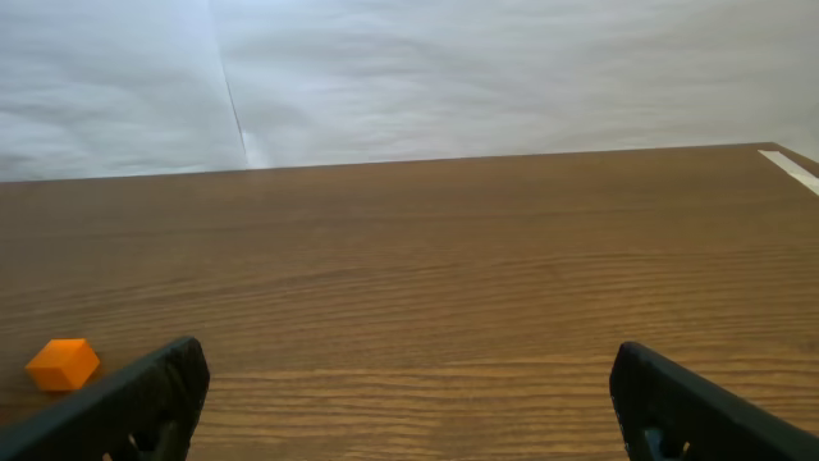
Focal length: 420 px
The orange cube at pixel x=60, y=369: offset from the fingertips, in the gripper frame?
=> Shift 250 millimeters left, 150 millimeters down and 137 millimeters forward.
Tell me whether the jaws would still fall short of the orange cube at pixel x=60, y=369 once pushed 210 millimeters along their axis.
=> no
